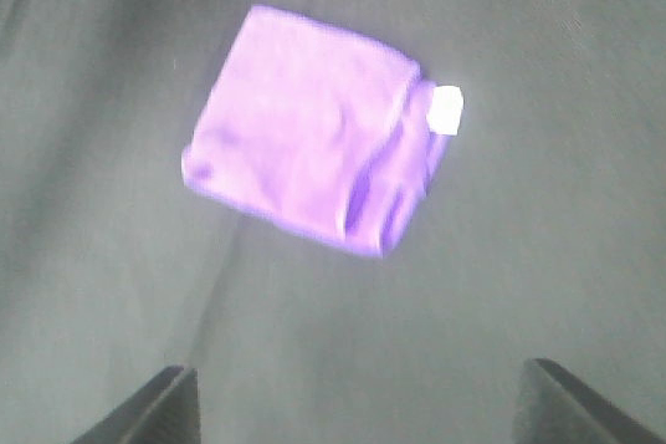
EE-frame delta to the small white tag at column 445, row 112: right: 7.1 centimetres, then up: 0.6 centimetres, then forward: 33.2 centimetres
